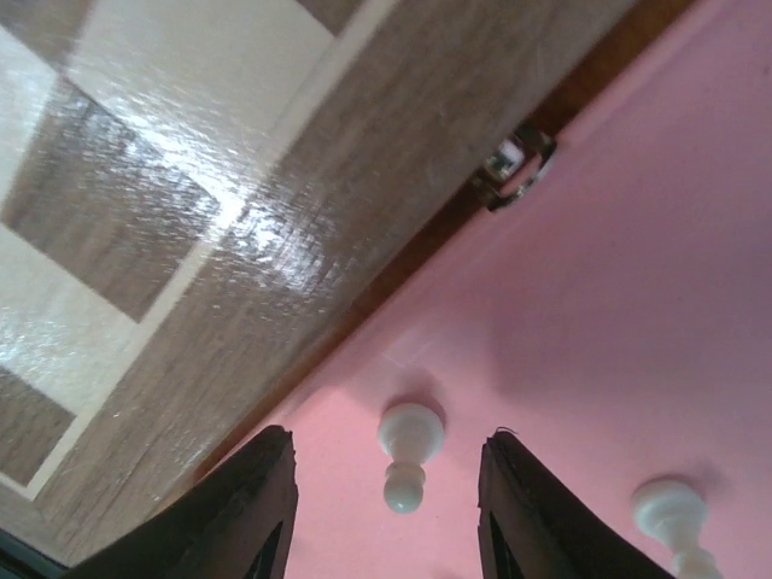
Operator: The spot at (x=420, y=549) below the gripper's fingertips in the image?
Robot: yes
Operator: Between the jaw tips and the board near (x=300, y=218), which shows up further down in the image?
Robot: the jaw tips
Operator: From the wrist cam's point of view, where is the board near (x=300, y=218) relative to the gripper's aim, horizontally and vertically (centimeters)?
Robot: left: 1.5 centimetres / up: 4.9 centimetres
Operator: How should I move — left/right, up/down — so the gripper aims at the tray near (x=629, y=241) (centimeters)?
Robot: right: 4.5 centimetres / up: 4.1 centimetres
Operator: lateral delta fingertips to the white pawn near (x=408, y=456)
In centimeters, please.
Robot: right: 0.4 centimetres
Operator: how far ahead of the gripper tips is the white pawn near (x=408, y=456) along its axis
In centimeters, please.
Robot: 0.9 centimetres
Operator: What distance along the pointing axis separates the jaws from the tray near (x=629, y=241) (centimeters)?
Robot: 1.4 centimetres
